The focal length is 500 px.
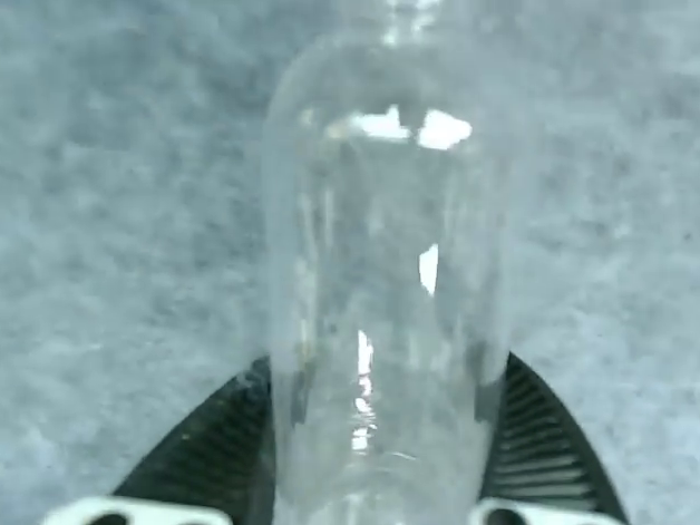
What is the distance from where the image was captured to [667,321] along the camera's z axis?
11.1 centimetres

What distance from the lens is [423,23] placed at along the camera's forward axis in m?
0.089

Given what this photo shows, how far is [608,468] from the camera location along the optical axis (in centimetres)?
13.1

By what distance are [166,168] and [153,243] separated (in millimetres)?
18

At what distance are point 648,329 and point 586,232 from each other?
29 mm

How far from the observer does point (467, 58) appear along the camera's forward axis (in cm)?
9.1

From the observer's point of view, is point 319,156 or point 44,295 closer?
point 319,156

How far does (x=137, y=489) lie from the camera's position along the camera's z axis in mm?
79

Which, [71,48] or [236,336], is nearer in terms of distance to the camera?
[71,48]

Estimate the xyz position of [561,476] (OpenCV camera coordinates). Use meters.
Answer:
(0.035, 0.036, 0.083)

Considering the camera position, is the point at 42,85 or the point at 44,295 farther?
the point at 44,295

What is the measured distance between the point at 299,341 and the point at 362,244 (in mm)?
27

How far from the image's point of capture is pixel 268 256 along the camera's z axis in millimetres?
111

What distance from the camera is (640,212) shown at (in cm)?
10.1

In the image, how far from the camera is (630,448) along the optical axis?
5.03 inches

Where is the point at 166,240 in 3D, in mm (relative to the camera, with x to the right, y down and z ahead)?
(-40, -5, 111)

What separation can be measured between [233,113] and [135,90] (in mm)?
19

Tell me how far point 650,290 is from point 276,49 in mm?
92

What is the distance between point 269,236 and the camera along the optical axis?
109 mm

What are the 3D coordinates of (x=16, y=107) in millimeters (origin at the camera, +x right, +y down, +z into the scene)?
(-66, -31, 101)

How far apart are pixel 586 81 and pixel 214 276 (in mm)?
85
